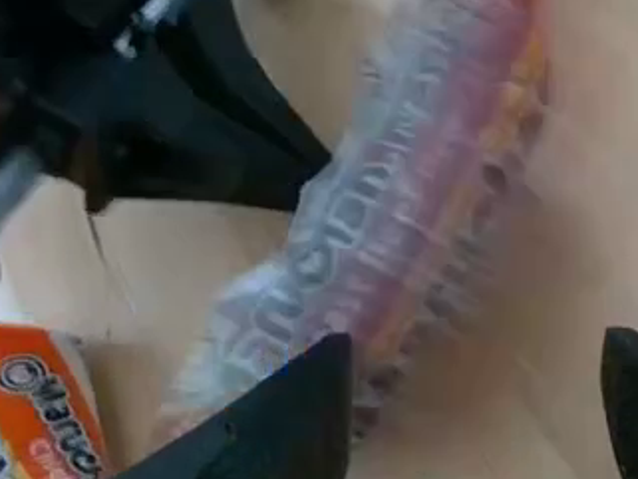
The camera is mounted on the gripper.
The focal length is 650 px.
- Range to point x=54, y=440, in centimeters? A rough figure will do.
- ~21 cm
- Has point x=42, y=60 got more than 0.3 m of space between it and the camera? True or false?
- false
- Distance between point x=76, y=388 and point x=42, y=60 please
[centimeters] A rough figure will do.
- ~11 cm
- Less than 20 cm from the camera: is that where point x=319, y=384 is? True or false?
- true
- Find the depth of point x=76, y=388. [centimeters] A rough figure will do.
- ~22 cm
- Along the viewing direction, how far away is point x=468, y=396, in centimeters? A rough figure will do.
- ~18 cm
